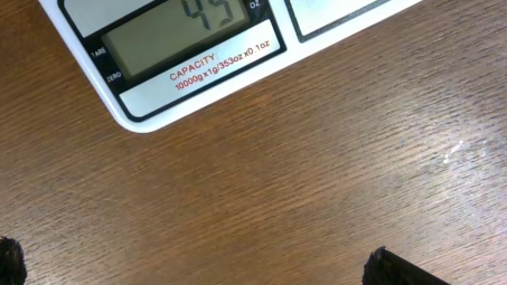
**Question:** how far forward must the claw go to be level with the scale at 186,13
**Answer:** approx. 2.7 in

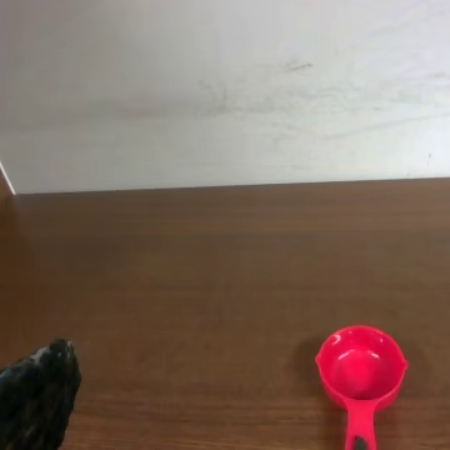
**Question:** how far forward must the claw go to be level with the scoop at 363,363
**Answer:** approx. 6.0 in

